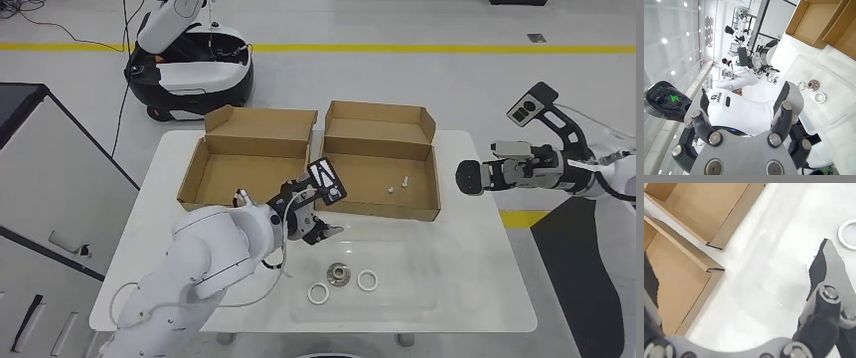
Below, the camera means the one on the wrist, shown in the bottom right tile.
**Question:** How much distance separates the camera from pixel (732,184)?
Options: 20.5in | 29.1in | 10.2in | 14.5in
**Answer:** 14.5in

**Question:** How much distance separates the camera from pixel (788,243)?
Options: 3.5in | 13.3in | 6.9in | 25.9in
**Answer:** 13.3in

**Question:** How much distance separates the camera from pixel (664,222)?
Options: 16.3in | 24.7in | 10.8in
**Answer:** 16.3in

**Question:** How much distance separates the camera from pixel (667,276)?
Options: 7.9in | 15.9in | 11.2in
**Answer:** 15.9in

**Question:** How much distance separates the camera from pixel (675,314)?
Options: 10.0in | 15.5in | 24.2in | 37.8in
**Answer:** 15.5in

